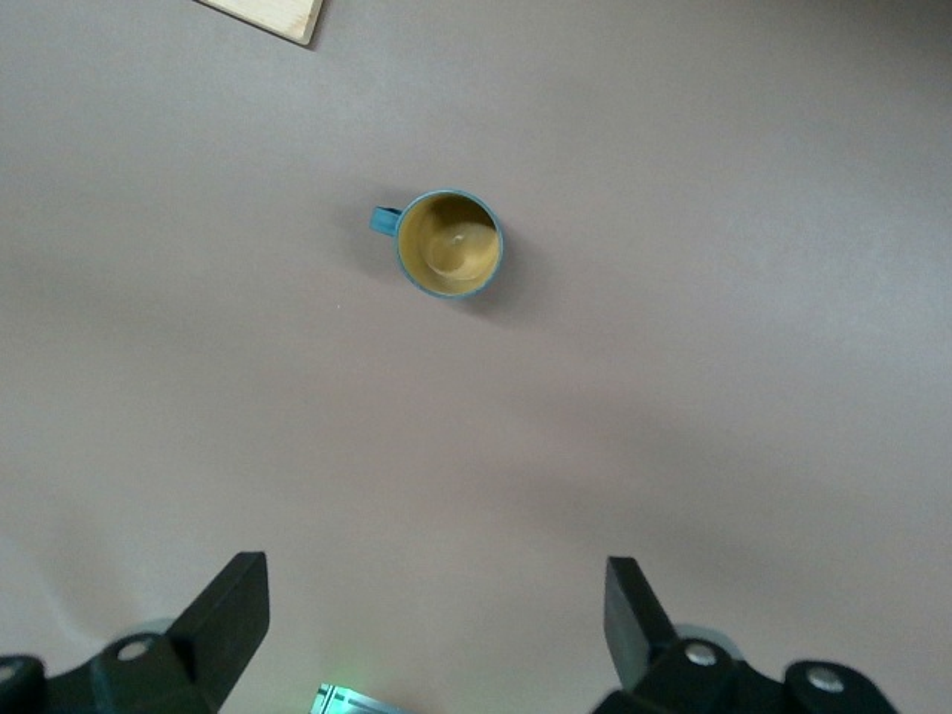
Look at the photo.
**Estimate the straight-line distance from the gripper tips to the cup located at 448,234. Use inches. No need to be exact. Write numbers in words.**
sixteen inches

